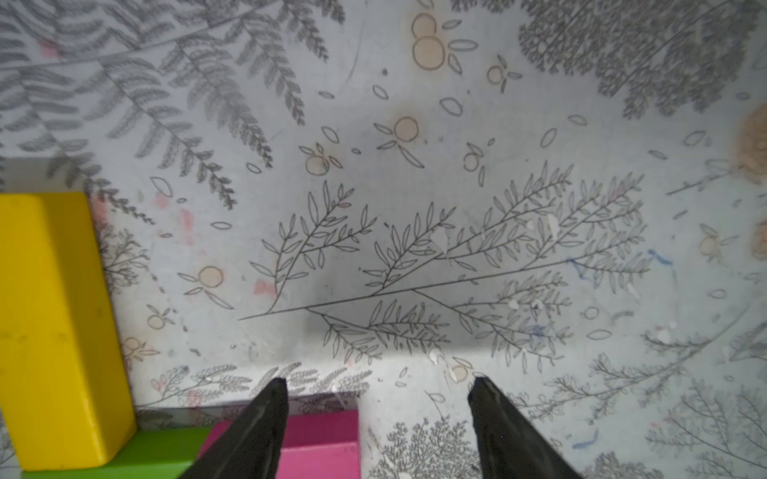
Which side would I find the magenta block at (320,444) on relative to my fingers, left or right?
left
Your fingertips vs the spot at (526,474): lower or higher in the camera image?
higher
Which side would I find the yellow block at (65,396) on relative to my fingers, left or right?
left
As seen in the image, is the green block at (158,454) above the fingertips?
no
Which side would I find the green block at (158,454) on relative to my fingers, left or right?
left
